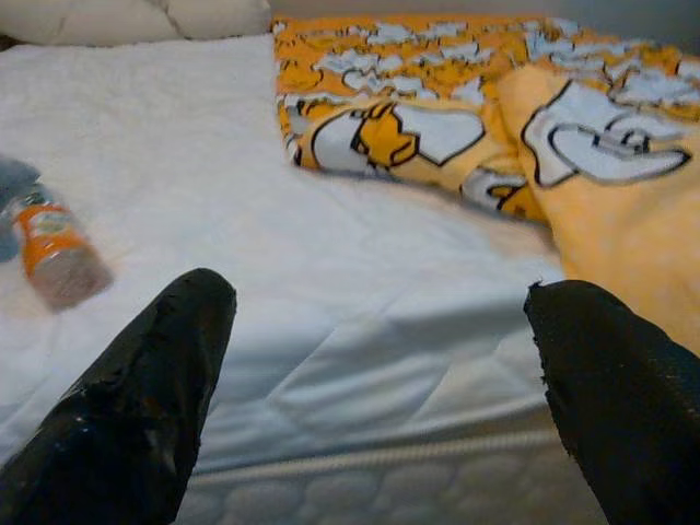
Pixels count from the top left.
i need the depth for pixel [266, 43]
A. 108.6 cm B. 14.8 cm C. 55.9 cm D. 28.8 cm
A
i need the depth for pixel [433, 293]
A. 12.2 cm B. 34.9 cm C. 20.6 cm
B
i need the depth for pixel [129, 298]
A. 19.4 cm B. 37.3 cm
B
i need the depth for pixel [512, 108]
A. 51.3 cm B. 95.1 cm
A
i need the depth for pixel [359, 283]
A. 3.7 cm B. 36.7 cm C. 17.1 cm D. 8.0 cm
B
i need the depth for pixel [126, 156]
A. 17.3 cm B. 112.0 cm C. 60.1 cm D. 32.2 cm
C
